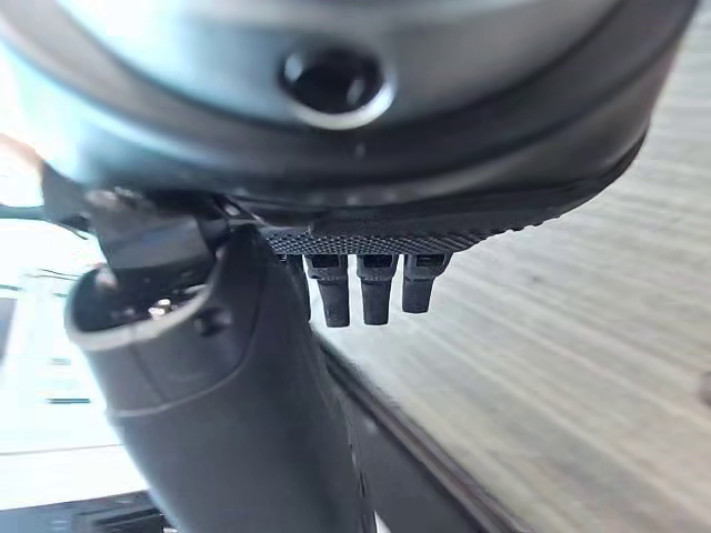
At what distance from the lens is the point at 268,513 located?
68 millimetres

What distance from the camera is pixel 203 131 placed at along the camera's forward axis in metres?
0.044

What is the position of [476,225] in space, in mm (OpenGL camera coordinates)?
(26, 11, -71)

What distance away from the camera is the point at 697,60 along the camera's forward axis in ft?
0.541

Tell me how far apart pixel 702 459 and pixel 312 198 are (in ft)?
0.671

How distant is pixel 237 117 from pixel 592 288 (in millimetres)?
205

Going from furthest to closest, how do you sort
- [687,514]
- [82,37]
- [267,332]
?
[687,514], [267,332], [82,37]

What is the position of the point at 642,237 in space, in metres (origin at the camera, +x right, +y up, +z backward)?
(0.148, 0.022, -0.172)

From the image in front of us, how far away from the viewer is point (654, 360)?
0.161 metres

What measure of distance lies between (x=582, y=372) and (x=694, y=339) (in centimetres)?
5.0

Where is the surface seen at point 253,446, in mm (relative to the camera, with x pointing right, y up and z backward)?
(-19, -31, -63)

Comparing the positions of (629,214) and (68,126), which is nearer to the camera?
(68,126)

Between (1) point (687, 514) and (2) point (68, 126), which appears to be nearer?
(2) point (68, 126)

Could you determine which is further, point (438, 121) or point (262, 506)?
point (262, 506)

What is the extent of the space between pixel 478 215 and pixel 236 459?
0.214 ft

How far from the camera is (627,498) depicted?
159 mm

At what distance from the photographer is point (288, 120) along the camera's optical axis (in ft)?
0.149

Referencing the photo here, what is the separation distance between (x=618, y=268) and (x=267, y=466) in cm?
19.8

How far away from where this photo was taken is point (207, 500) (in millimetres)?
62

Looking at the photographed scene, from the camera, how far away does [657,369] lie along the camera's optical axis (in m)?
0.160

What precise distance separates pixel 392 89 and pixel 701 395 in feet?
0.651

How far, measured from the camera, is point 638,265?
17.2 centimetres

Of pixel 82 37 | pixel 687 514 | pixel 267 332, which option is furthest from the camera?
pixel 687 514
